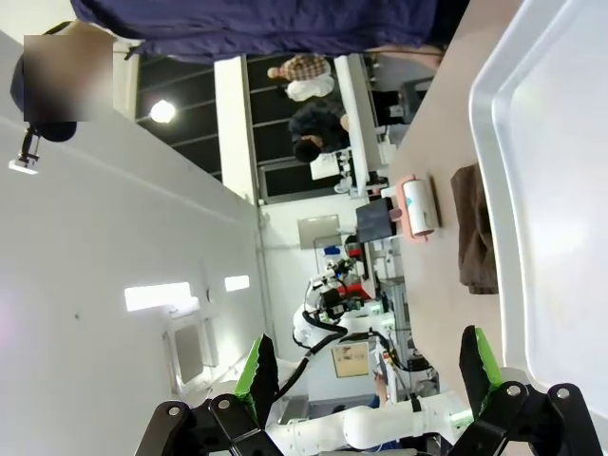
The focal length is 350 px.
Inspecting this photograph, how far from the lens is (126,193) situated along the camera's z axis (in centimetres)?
246.5

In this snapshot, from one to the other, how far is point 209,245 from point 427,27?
150.47 inches

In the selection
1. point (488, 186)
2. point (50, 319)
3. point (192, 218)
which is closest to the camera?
point (488, 186)

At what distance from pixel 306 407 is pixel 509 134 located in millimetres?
6030

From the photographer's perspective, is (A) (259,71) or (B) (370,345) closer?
(B) (370,345)

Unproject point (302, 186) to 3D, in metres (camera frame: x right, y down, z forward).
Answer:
(0.067, -0.974, 6.462)

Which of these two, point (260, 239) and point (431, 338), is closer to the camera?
point (431, 338)

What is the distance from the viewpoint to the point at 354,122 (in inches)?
75.77

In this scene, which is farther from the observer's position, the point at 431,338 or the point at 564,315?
the point at 431,338

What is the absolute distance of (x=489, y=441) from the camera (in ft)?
0.22

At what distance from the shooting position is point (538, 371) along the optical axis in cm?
29.8

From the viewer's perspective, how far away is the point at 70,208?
1808 millimetres

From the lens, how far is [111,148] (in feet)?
7.54

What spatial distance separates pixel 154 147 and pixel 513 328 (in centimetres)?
323.7

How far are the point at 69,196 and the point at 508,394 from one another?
90.04 inches

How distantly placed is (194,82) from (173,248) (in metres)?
4.59

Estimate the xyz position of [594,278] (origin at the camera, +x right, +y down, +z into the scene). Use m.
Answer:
(0.237, 0.032, 0.205)

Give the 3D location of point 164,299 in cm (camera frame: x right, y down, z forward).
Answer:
(-114.8, 52.3, 279.3)

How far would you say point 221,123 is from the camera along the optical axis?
6.47m

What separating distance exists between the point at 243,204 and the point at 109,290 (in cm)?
383.7

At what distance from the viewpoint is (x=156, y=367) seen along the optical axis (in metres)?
2.44

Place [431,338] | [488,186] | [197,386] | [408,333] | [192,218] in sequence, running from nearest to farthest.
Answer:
[488,186] → [431,338] → [408,333] → [197,386] → [192,218]

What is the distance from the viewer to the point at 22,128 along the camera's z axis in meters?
1.41
